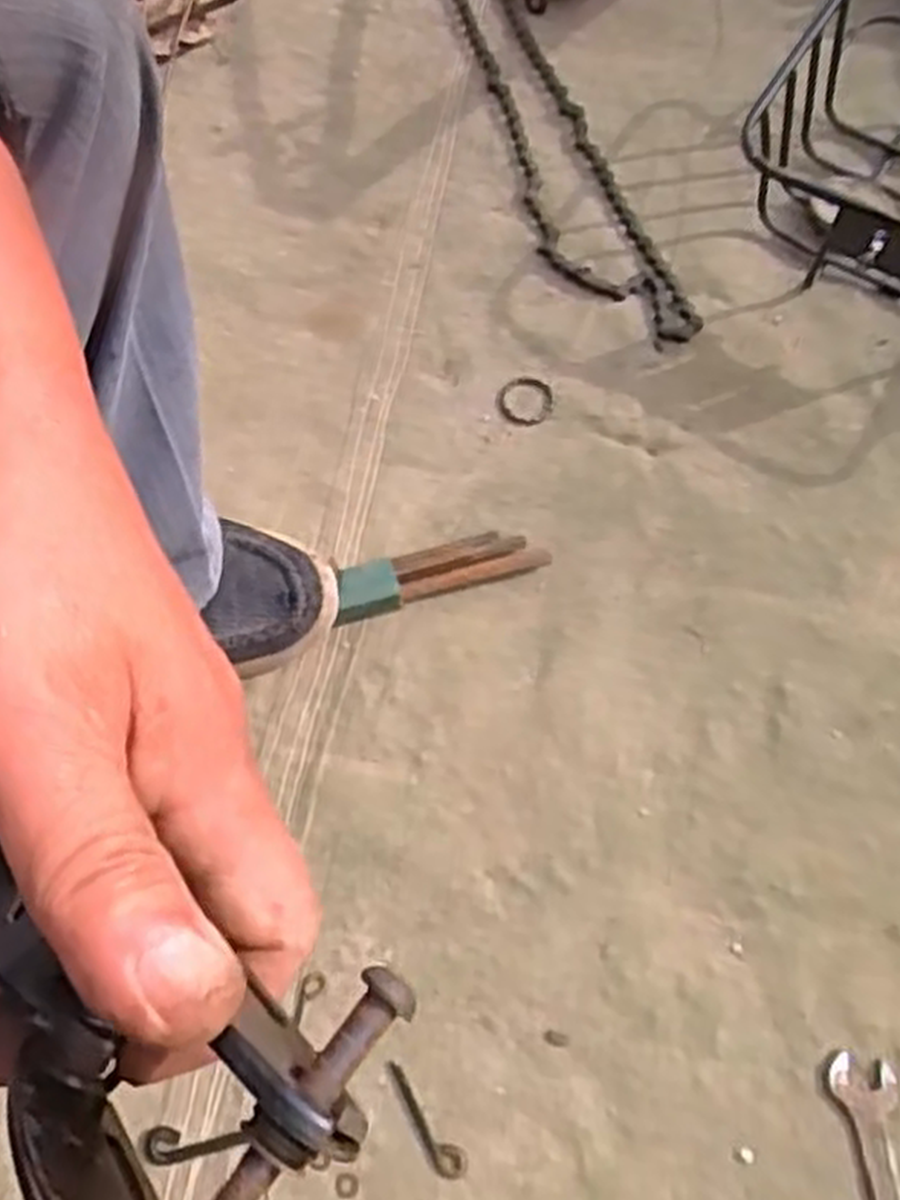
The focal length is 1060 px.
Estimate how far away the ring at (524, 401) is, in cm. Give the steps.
Edge pixels: (494, 401), (554, 401)
Physical span ≈ 4.1 cm
Span in pixels = 554 − 494 = 60 px
Distance = focal length × physical span ÷ span in pixels = 1060 × 4.1 ÷ 60 = 72.4 cm
